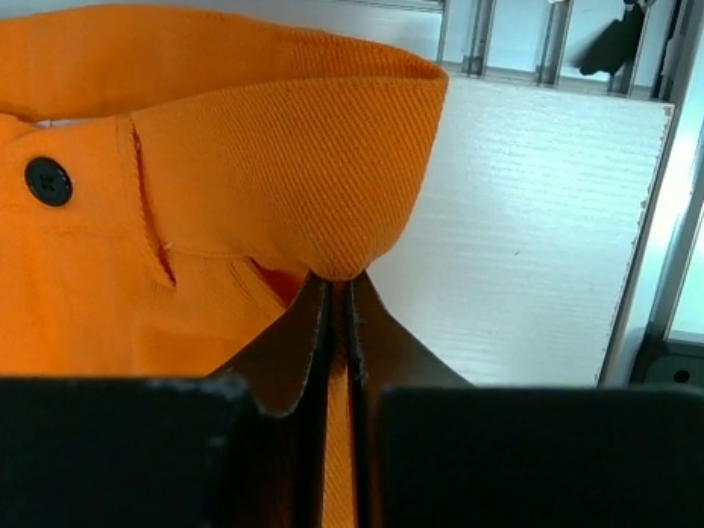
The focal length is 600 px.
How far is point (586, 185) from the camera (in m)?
0.234
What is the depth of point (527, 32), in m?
0.236
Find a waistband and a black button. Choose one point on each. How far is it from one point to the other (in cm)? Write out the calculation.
Waistband: at (299, 169), depth ≈ 15.1 cm
Black button: at (50, 182), depth ≈ 23.7 cm
Offset across the image ≈ 10.7 cm
Depth offset = 23.7 − 15.1 = 8.6 cm
Distance = √(offset across the image² + depth offset²) = √(10.7² + 8.6²) = 13.7 cm
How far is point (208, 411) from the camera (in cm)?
3.3
